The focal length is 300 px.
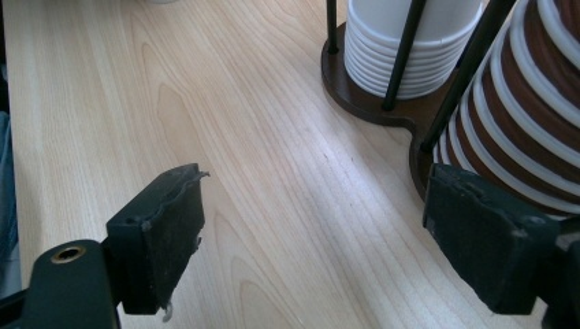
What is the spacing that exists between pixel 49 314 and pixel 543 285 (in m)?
0.09

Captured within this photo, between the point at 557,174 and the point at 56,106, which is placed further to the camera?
the point at 56,106

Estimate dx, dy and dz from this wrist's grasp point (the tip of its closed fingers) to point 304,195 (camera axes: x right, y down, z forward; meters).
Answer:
(0.001, 0.013, 0.077)

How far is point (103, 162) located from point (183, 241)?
18.0 cm

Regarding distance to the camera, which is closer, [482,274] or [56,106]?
[482,274]

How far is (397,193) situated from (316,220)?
0.171 ft

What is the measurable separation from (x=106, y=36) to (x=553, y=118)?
34.1 centimetres

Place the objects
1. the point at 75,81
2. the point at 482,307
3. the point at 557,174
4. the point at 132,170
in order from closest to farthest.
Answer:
the point at 557,174 < the point at 482,307 < the point at 132,170 < the point at 75,81

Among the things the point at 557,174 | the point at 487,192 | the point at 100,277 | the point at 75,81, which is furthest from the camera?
the point at 75,81

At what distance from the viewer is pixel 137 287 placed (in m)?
0.07

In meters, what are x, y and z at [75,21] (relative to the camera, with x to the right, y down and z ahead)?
(-0.218, -0.146, 0.302)

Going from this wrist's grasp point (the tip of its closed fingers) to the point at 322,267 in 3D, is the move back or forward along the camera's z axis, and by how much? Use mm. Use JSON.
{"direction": "forward", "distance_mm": 56}

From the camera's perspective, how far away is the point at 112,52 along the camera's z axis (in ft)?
0.89

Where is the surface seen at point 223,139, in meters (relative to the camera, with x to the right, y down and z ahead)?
(-0.047, -0.018, 0.215)

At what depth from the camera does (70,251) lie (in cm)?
6.2

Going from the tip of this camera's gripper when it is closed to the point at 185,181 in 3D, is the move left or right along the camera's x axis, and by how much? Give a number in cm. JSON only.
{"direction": "left", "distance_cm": 3.6}

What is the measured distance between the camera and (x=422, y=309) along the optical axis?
0.503 ft

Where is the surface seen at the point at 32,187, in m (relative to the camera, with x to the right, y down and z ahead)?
(-0.189, 0.017, 0.216)

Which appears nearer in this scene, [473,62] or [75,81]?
[473,62]

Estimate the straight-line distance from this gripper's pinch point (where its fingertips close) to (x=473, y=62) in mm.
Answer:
80

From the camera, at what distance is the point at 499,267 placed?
6.6cm

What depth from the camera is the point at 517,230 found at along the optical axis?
6.2 cm

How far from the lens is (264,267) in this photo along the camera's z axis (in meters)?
0.17

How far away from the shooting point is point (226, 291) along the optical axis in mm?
168

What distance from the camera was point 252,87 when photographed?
0.770ft

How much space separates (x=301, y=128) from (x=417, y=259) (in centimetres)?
11.1

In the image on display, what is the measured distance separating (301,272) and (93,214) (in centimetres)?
14.6
